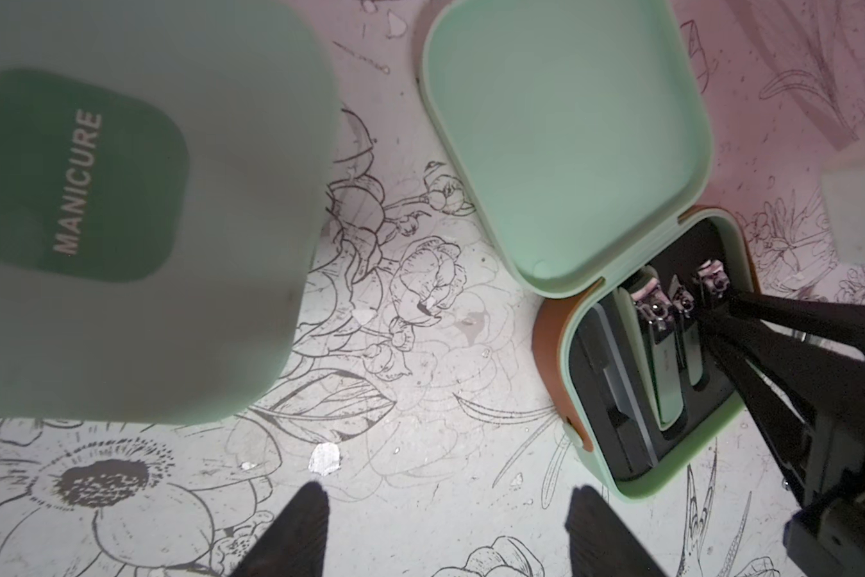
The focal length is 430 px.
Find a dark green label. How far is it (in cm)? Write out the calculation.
Position in the image: (72, 156)
Edge pixels: (54, 271), (86, 84)
Apparent span = sqrt((86 - 54)^2 + (271 - 84)^2) = 190 px
Real span ≈ 4.0 cm
Distance = focal length * real span / apparent span = 430 * 4.0 / 190 = 9.1 cm
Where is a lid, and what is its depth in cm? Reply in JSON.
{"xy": [560, 89], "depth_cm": 16.8}
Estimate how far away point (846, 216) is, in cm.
10.8
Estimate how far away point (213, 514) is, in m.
0.15
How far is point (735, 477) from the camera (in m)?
0.26
